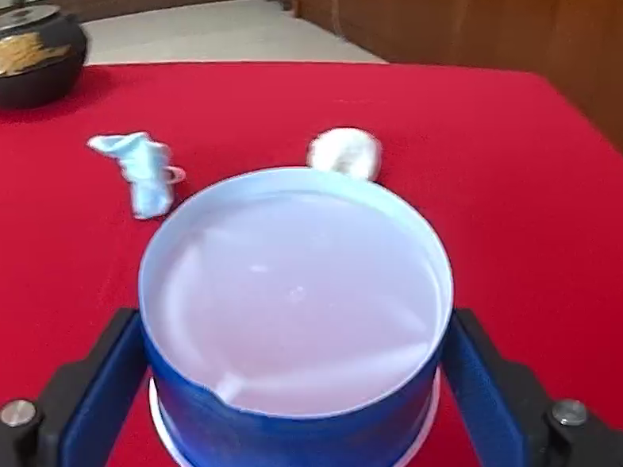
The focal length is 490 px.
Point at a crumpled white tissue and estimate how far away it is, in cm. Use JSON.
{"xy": [344, 149], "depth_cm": 32.8}
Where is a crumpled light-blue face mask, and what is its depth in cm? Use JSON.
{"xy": [142, 164], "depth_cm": 29.3}
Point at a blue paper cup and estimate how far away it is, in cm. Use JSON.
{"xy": [297, 410], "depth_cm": 8.0}
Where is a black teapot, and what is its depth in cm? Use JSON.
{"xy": [27, 60], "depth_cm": 41.9}
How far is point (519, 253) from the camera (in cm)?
28.7
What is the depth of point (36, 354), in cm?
21.8
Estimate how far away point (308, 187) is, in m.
0.12
